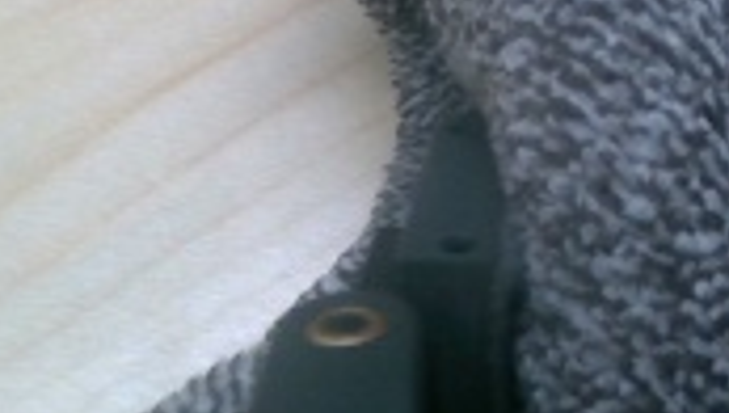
Question: What distance separates pixel (65, 99) from the camera?
(A) 13.2 centimeters
(B) 6.7 centimeters
(C) 25.9 centimeters
Answer: (A)

Question: pixel (347, 86) vs the grey knitted cloth @ (638, 40), which is further away
(A) the grey knitted cloth @ (638, 40)
(B) pixel (347, 86)
Answer: (B)

Question: Which one is more distant from the lens: pixel (191, 410) or pixel (305, 389)?
(A) pixel (305, 389)
(B) pixel (191, 410)
Answer: (B)

Question: What's the camera depth reading for pixel (52, 153)?
(A) 8.1 centimeters
(B) 12.9 centimeters
(C) 3.1 centimeters
(D) 5.0 centimeters
Answer: (B)

Question: What's the z-distance of pixel (86, 35) from the camera?
(A) 31.1 centimeters
(B) 20.5 centimeters
(C) 13.5 centimeters
(D) 47.2 centimeters
Answer: (C)

Question: what is distance of pixel (153, 364) to the camera
(A) 1.3 centimeters
(B) 2.8 centimeters
(C) 12.0 centimeters
(D) 5.8 centimeters
Answer: (C)

